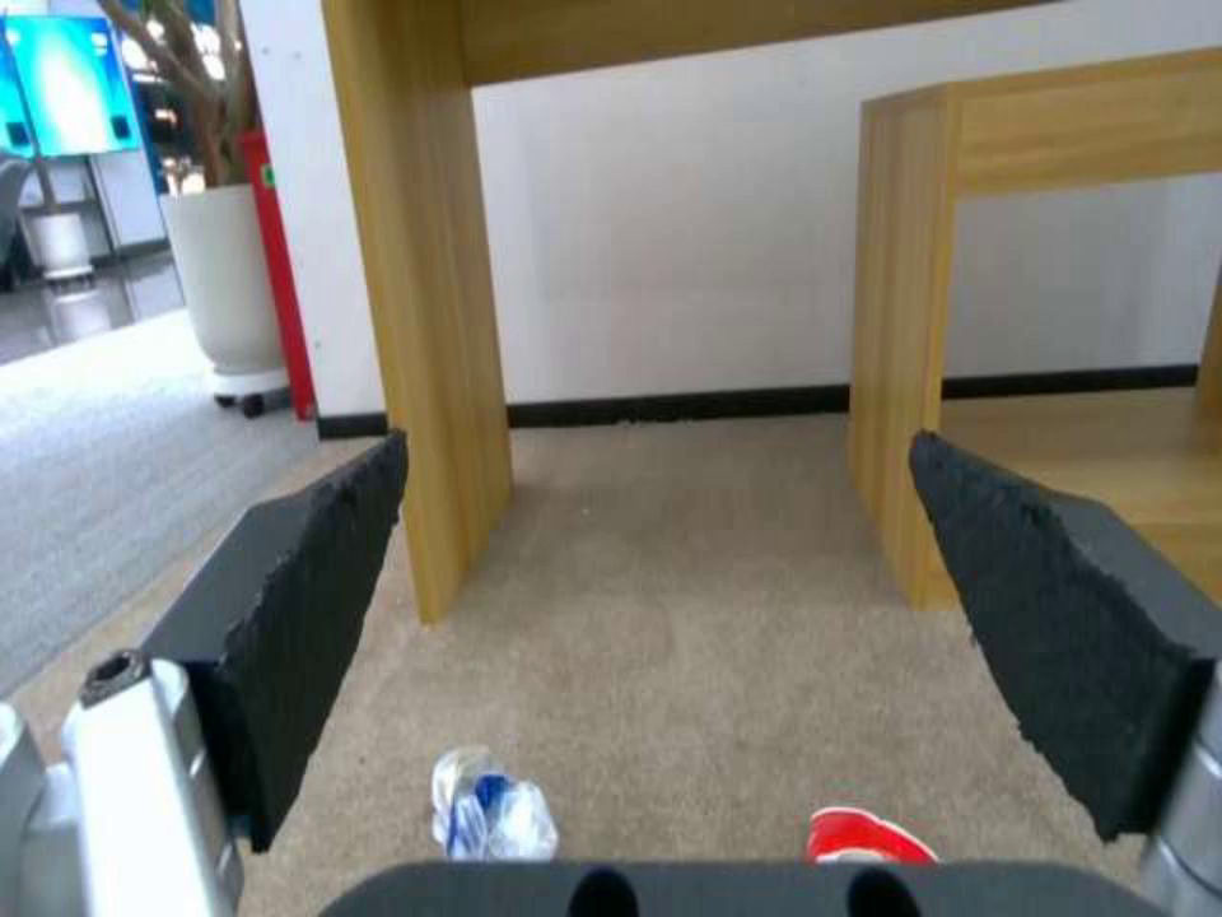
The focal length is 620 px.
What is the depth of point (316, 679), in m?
0.089
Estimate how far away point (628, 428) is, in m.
1.388
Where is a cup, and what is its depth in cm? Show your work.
Pixel: (870, 836)
Edge pixels: (809, 834), (914, 835)
Apparent span = sqrt((914 - 809)**2 + (835 - 834)**2) = 105 px
Physical span ~ 8.3 cm
Depth = focal length * physical span / apparent span = 620 * 8.3 / 105 = 49.0 cm
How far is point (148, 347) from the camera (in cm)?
278.3
